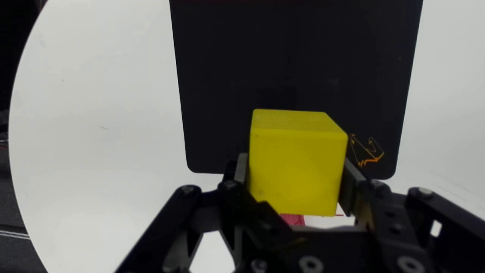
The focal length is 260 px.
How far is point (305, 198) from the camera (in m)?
0.152
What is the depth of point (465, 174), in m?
0.424
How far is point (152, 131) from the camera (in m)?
0.494
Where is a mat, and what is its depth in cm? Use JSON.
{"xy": [295, 56], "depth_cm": 41.0}
